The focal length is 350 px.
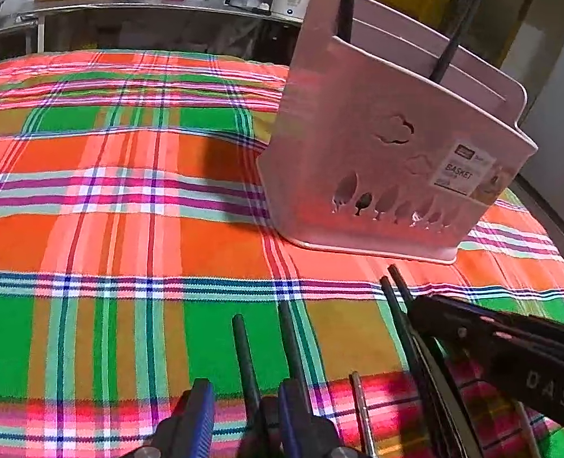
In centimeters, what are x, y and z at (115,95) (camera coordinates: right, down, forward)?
(-13.8, -12.2, 26.1)

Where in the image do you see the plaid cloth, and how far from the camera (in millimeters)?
(26, 255), 127 millimeters

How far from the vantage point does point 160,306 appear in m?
0.134

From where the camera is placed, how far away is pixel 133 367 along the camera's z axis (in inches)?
4.40

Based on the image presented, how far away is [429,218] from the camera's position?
20.5 centimetres

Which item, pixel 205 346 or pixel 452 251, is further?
pixel 452 251

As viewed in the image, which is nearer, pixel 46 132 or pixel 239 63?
pixel 46 132

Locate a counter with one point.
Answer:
(139, 9)

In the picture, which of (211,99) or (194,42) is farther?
(194,42)

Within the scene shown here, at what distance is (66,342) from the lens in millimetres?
108

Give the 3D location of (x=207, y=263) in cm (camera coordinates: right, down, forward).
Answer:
(-3.5, 1.6, 15.9)

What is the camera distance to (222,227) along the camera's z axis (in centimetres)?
18.0

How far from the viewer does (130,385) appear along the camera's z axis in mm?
107

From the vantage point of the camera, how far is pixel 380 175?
0.175 meters

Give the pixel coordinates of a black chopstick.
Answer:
[247,362]

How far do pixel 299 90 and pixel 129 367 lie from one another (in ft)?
0.534

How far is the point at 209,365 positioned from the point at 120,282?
0.172 feet

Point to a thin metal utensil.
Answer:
(360,406)

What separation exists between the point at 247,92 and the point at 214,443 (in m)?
0.297

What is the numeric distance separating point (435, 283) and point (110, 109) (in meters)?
0.267

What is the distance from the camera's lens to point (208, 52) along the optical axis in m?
1.460
